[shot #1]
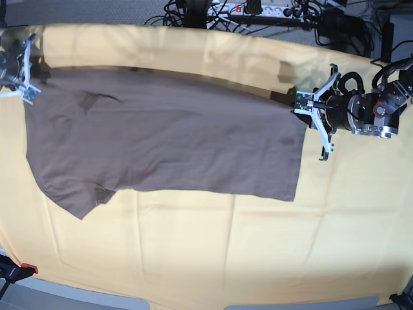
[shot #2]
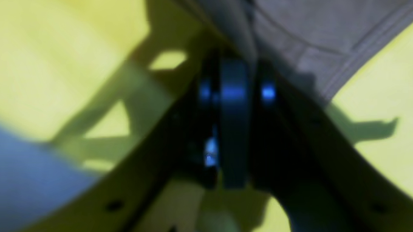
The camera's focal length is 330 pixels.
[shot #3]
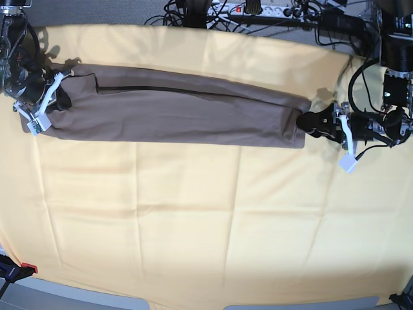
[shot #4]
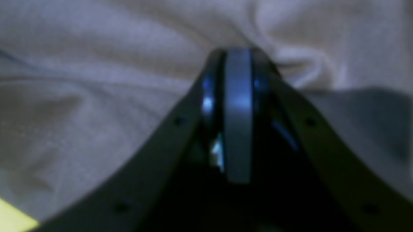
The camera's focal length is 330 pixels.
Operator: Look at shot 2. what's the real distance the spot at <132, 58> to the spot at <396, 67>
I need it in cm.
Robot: 11.2
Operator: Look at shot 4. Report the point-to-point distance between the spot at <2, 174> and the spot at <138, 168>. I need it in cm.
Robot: 7.9
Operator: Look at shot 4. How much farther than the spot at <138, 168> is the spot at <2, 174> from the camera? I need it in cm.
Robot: 5.5
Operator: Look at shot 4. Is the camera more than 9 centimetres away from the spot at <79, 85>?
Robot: yes
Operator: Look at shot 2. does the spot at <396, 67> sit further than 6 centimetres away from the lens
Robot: yes
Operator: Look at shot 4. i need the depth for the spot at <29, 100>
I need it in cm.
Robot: 11.9
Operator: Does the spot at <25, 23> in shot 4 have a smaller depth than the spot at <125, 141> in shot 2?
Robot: yes
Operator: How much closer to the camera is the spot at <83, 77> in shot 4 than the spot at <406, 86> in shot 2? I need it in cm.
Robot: 3.0
